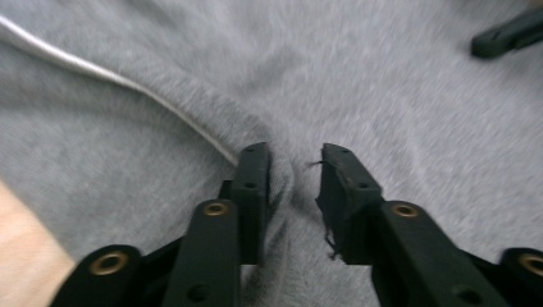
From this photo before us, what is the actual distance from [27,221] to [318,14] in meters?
0.183

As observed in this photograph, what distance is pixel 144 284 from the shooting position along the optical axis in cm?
6.0

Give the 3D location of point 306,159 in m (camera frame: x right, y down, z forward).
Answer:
(0.016, 0.003, 0.130)

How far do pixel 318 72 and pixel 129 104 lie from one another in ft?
0.325

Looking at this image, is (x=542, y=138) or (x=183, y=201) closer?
(x=183, y=201)

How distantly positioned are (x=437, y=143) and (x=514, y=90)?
0.249ft

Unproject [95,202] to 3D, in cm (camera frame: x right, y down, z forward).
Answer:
(-6.6, 1.8, 10.3)

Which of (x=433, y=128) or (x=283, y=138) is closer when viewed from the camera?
(x=283, y=138)

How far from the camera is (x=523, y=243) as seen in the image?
0.466 feet

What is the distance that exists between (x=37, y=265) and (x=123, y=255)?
0.275ft

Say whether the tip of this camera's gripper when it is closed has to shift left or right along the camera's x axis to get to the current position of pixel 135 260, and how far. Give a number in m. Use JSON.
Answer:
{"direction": "left", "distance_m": 0.039}

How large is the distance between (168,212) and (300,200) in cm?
5.3

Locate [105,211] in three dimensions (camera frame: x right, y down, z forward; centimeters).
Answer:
(-6.1, 2.1, 10.1)

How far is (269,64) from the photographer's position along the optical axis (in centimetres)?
15.1

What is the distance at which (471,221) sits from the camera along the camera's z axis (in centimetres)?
14.3

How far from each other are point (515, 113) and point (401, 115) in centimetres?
7.9

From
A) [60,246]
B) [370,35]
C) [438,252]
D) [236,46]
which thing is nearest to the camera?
[438,252]

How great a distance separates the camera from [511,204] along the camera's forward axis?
0.149 m

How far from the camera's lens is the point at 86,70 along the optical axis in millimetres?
114

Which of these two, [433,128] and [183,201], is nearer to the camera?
[183,201]

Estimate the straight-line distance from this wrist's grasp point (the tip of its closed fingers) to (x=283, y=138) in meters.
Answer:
0.023

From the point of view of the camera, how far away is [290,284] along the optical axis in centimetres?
10.4

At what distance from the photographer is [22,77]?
0.114 metres

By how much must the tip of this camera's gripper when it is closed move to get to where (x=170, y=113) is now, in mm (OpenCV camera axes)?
(-54, -25, 10)

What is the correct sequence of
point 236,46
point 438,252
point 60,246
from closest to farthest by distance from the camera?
point 438,252 → point 60,246 → point 236,46

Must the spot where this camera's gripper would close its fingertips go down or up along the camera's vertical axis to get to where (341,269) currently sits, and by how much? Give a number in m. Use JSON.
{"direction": "down", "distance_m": 0.038}

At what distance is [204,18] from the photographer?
158 mm
